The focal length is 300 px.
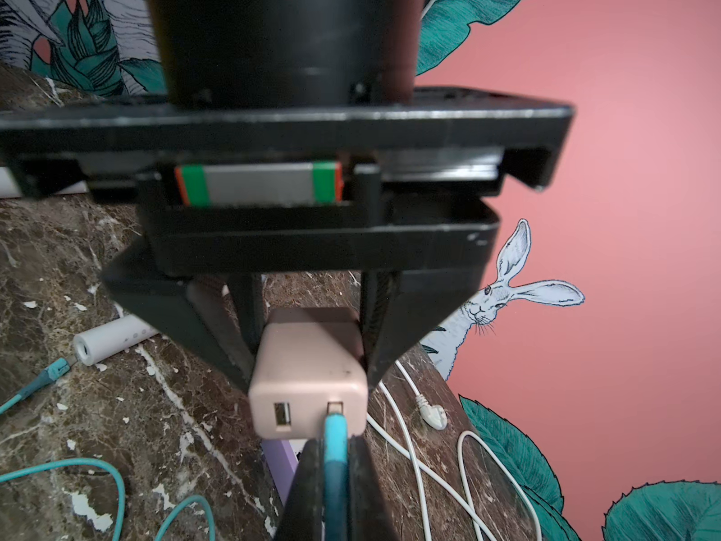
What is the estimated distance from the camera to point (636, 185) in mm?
527

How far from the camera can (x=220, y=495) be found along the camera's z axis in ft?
0.760

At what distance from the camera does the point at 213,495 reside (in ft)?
0.747

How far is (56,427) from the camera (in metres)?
0.184

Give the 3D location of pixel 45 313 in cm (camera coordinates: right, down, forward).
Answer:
(-25.0, 3.1, 21.5)

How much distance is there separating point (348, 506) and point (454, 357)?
63.8 centimetres

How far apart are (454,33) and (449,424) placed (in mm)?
710

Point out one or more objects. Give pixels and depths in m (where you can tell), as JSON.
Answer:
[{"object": "teal cable plug", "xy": [333, 435]}, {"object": "white toothbrush", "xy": [113, 339], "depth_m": 0.221}]

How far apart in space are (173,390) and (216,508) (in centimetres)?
9.6

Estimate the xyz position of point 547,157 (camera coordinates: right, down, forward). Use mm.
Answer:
(32, -18, 57)

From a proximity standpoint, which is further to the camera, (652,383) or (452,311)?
(652,383)

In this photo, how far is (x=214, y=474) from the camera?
237 mm

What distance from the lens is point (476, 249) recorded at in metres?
0.063

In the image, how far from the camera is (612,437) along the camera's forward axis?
21.65 inches

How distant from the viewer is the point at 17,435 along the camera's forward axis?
0.554ft

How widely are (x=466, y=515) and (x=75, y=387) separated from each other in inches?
19.38

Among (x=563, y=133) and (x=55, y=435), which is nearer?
(x=563, y=133)
